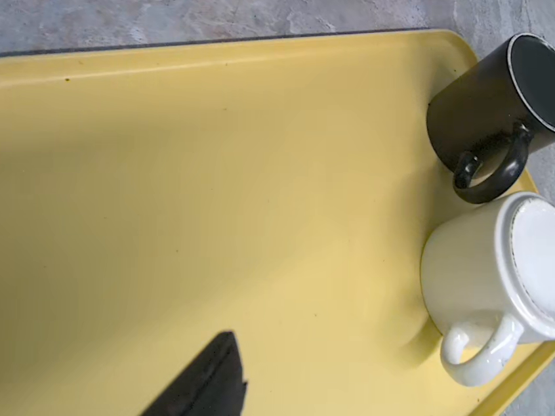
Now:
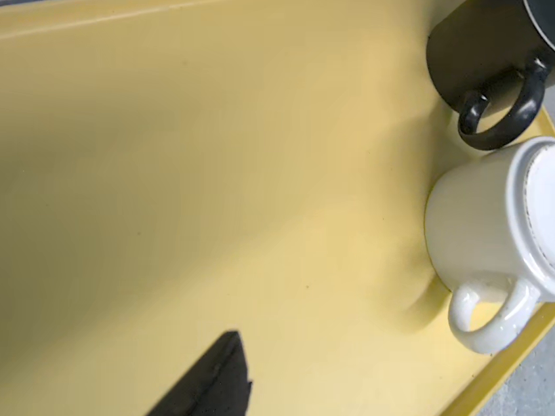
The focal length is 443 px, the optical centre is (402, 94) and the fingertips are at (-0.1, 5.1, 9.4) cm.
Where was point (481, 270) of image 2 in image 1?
[470, 309]
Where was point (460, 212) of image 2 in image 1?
[453, 258]
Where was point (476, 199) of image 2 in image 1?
[467, 245]
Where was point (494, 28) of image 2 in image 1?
[485, 98]
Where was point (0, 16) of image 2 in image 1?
[86, 59]
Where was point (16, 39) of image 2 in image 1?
[95, 78]
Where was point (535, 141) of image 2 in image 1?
[520, 194]
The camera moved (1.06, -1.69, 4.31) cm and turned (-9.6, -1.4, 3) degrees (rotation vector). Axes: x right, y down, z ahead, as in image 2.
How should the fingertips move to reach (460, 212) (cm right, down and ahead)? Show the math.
Match in image 1: (453, 258)
Lens distortion: small, but non-square pixels can throw off triangulation
Estimated depth ≈ 25.6 cm
Right of the camera ≈ 3.4 cm
Down from the camera ≈ 6.4 cm
Offset = (right, down, depth) - fingertips = (3.4, 6.4, 25.6) - (-0.1, 5.1, 9.4) = (3.5, 1.3, 16.2) cm
Between the fingers? no
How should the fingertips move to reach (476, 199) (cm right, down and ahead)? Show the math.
Match in image 1: (467, 245)
Lens distortion: small, but non-square pixels can throw off triangulation
Estimated depth ≈ 24.8 cm
Right of the camera ≈ 4.2 cm
Down from the camera ≈ 5.5 cm
Offset = (right, down, depth) - fingertips = (4.2, 5.5, 24.8) - (-0.1, 5.1, 9.4) = (4.3, 0.4, 15.4) cm
Between the fingers? no
